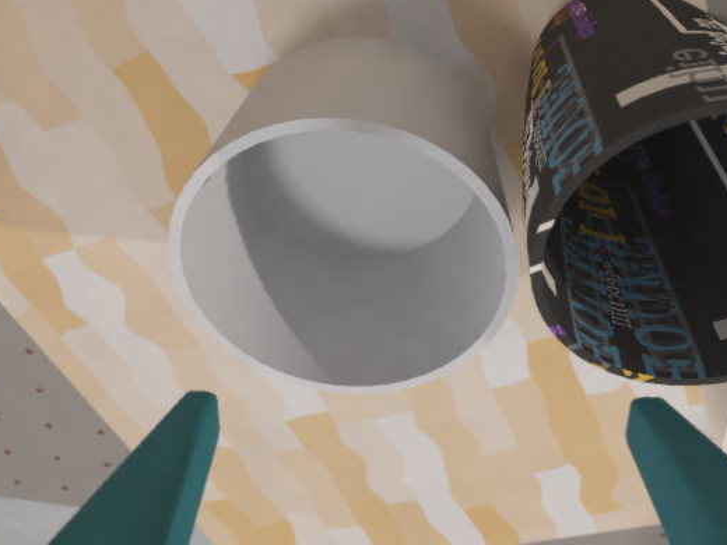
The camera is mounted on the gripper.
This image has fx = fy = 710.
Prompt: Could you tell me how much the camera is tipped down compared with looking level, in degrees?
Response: Roughly 50°.

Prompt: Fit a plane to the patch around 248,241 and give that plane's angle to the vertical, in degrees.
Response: Roughly 4°.

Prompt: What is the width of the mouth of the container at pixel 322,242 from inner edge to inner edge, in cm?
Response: Roughly 9.4cm.

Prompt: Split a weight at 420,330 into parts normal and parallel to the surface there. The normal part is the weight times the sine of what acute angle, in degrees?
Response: Roughly 3°.

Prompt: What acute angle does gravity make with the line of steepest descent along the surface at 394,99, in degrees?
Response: Roughly 3°.

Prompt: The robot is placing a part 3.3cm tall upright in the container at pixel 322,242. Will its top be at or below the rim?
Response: Yep.

